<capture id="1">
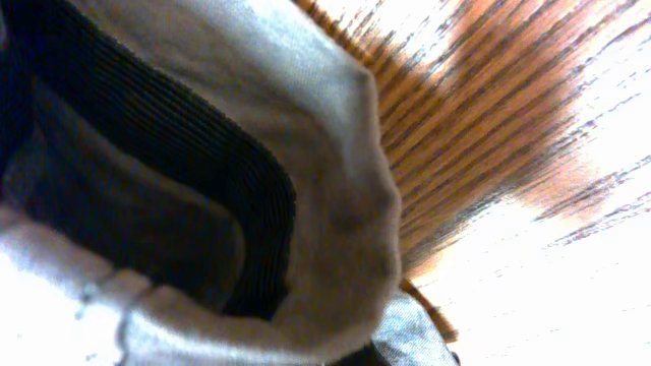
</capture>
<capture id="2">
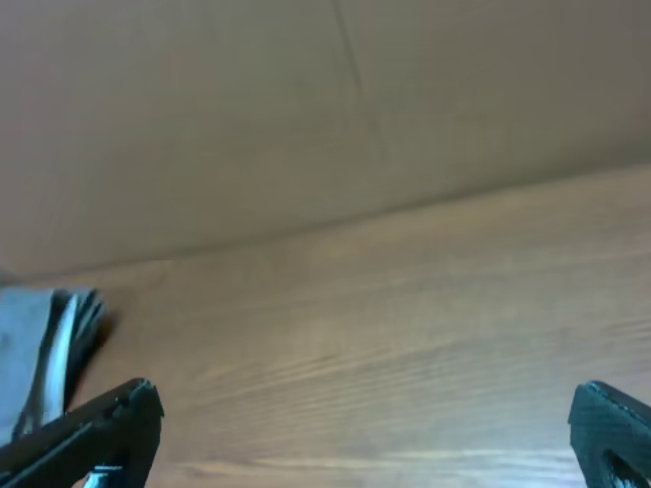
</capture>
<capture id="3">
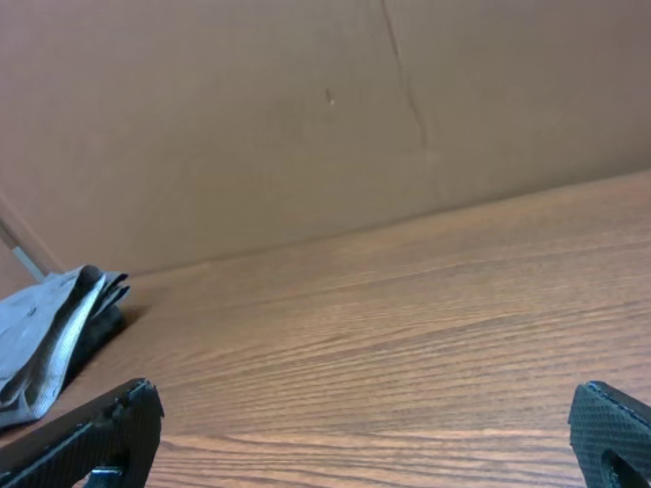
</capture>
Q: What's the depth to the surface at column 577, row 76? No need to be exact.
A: 48 centimetres.
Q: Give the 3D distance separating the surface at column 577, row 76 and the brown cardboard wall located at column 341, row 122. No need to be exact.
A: 29 centimetres.
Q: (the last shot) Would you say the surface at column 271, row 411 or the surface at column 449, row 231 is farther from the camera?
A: The surface at column 449, row 231.
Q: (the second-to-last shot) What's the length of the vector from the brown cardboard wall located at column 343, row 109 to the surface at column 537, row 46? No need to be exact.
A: 24 centimetres.
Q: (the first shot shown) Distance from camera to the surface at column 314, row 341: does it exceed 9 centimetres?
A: No.
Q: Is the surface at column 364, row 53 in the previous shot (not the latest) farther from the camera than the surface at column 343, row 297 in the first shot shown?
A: Yes.
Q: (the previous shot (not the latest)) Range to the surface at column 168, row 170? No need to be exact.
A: 68 centimetres.
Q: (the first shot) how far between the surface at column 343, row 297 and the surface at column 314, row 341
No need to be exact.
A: 2 centimetres.
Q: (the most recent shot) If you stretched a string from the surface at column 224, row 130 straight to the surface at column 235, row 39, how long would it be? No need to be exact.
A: 13 centimetres.
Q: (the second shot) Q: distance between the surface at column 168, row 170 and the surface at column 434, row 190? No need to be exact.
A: 40 centimetres.
